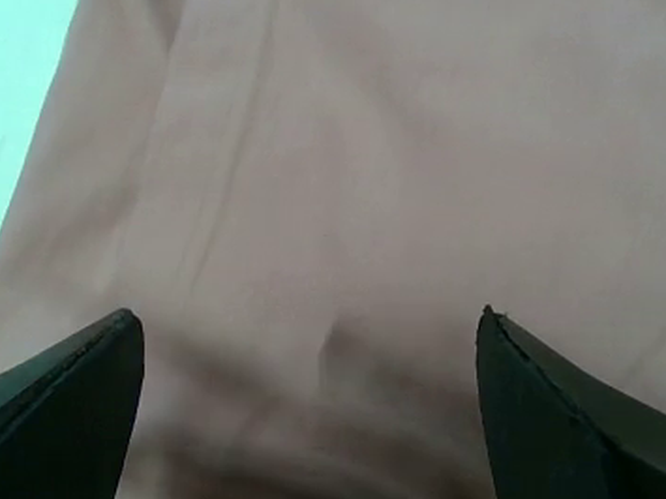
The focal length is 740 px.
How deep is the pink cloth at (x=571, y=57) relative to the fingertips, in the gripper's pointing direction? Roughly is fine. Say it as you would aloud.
Nine centimetres.
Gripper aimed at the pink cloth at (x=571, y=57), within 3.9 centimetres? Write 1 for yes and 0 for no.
0
